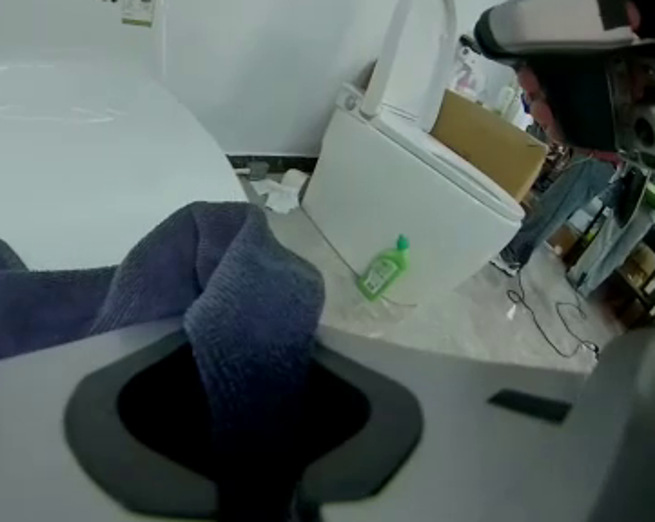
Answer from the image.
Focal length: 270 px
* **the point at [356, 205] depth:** 91.5 cm
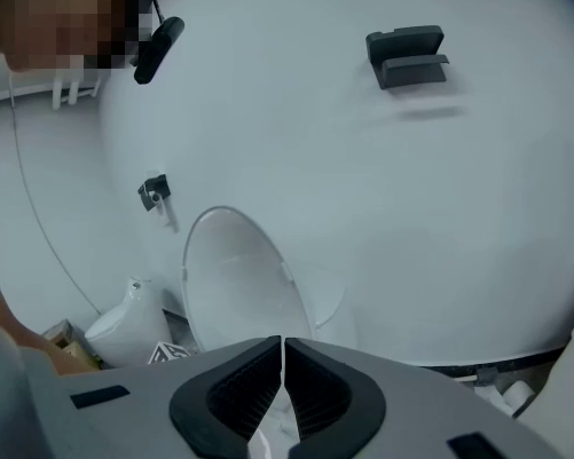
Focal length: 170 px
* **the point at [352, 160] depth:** 41.9 cm
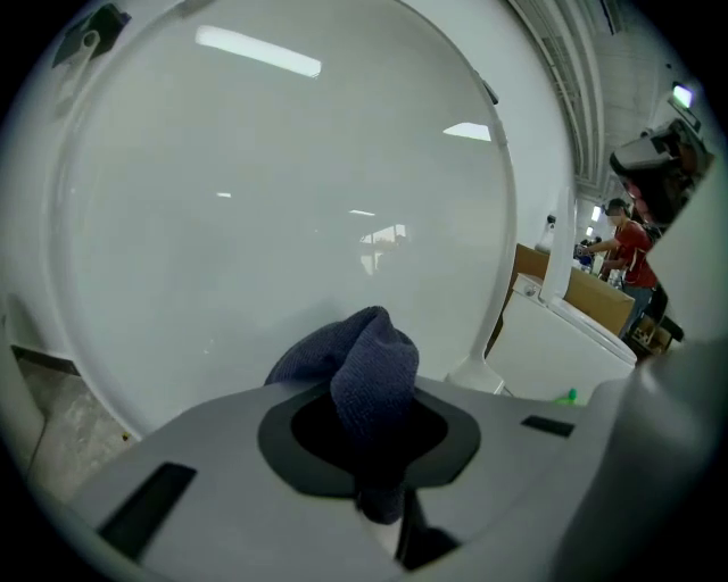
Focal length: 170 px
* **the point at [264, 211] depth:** 7.8 cm
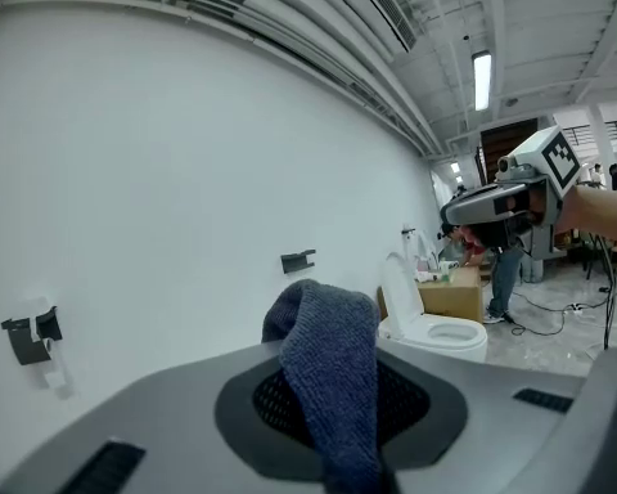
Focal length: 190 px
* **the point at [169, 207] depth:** 66.8 cm
